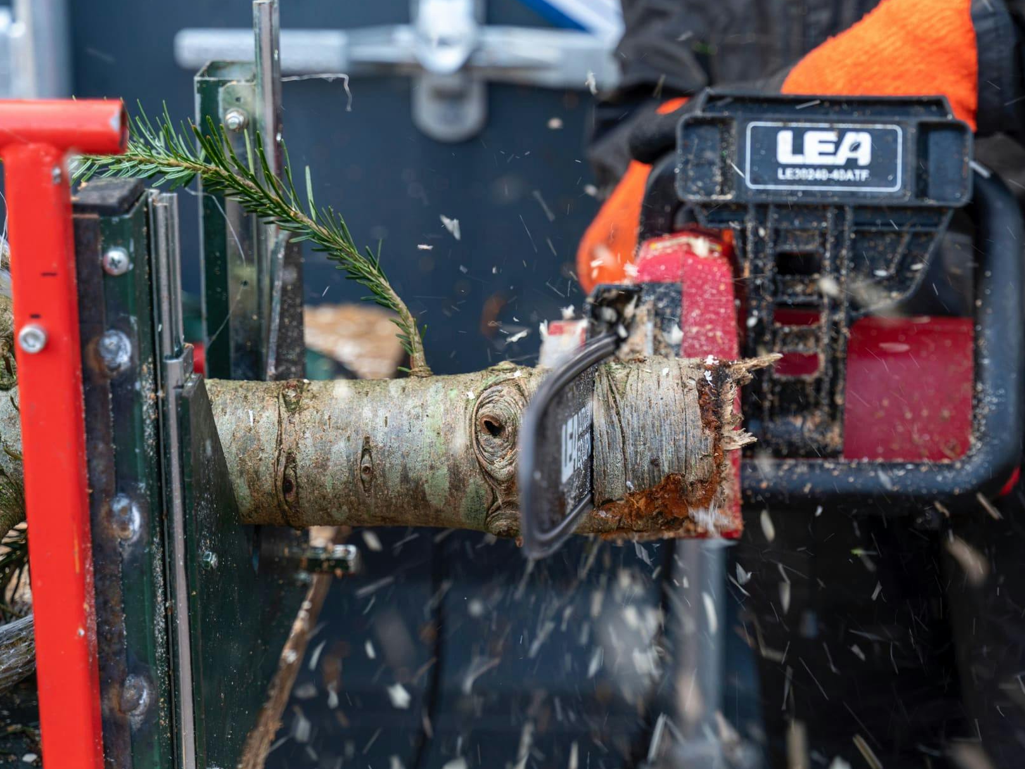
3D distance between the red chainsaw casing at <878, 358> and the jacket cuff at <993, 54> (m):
0.22
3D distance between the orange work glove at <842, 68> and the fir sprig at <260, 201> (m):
0.37
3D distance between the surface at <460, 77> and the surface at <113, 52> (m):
0.27
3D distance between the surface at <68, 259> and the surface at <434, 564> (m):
0.74
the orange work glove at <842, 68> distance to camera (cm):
117
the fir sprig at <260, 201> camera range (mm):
1019
